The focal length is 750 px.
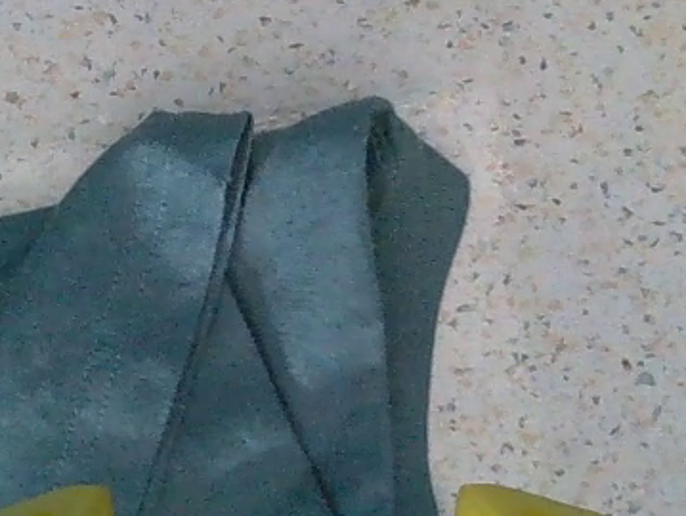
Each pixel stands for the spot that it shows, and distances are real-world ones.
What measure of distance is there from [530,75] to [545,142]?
19 millimetres

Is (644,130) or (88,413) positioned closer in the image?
(88,413)

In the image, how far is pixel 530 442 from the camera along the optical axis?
8.23 inches

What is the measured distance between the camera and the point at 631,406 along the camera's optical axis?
0.213 m

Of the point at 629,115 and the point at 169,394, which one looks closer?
the point at 169,394

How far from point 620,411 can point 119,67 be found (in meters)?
0.164

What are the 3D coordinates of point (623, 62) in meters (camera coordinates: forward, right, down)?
(0.211, 0.077, -0.054)

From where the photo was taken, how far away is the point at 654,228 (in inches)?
8.41

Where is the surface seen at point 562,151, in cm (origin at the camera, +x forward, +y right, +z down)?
(20.9, 5.9, -2.9)

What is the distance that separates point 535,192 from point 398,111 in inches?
1.71

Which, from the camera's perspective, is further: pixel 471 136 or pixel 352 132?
pixel 471 136

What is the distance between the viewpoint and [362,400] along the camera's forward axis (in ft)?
0.629

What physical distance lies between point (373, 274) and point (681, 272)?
90 mm

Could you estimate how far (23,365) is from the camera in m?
0.168

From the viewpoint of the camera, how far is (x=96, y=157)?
0.189 metres

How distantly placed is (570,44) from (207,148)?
0.104m

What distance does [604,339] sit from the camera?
21.2 cm

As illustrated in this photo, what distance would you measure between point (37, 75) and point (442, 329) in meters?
0.126

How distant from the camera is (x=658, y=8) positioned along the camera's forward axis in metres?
0.213

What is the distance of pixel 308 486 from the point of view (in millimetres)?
189

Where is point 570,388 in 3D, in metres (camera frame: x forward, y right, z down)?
(0.211, 0.061, 0.036)
